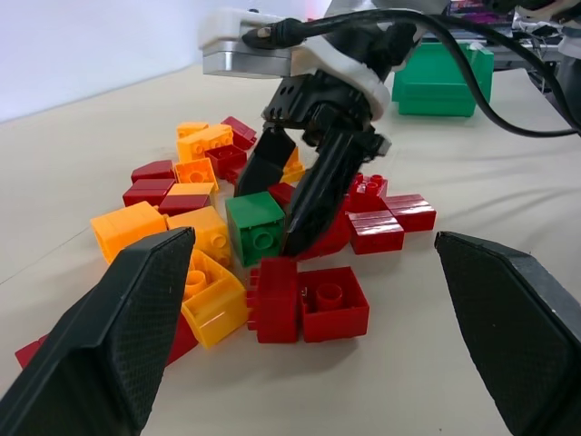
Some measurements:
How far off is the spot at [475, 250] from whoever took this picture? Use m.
roughly 0.083 m
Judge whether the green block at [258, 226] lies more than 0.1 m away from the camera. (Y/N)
Y
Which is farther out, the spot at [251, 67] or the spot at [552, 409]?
the spot at [251, 67]
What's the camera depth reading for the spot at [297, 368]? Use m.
roughly 0.165 m
